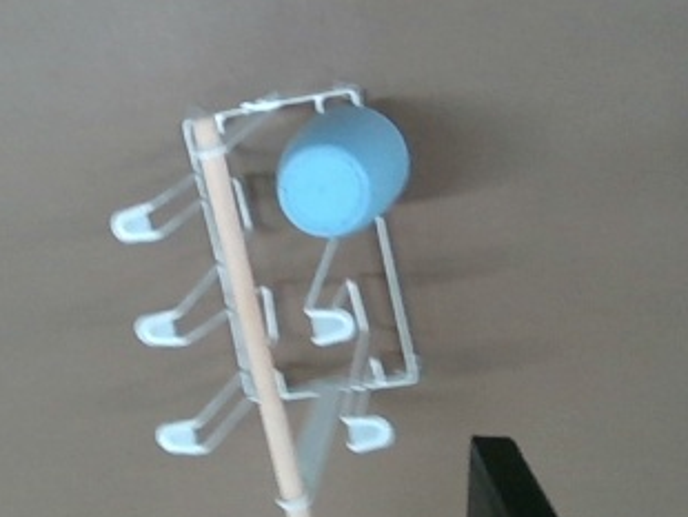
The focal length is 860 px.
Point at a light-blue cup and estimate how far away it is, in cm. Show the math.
Location: (342, 169)
Opposite edges: (300, 132), (383, 215)
Size in the image = sqrt((383 - 300)**2 + (215 - 132)**2) = 117 px
Actual size ~ 6.8 cm
Distance = focal length * actual size / size in the image = 860 * 6.8 / 117 = 50.0 cm
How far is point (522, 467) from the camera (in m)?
0.138
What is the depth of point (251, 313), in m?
0.490
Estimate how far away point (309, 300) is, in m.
0.664
